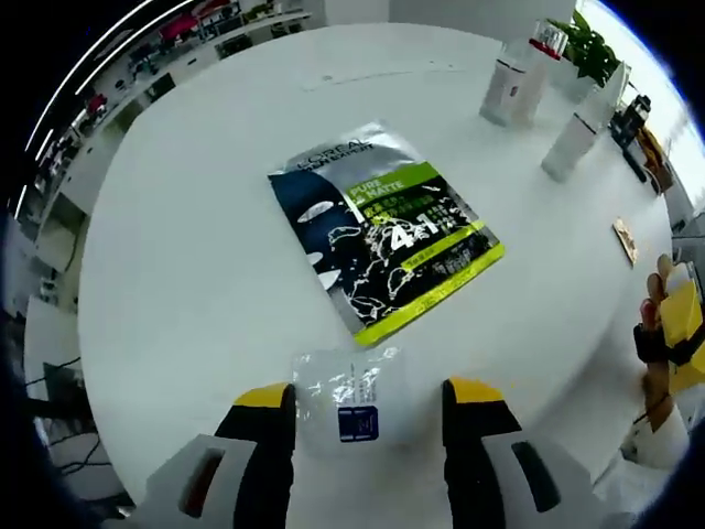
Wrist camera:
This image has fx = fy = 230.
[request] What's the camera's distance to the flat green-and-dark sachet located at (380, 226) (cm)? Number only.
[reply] 14
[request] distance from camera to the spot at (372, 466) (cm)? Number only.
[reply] 10
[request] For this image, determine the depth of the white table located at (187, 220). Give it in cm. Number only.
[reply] 15
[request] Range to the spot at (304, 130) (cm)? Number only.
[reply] 18
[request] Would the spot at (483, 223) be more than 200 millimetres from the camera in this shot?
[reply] no
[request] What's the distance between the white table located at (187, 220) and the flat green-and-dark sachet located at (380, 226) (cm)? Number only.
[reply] 16
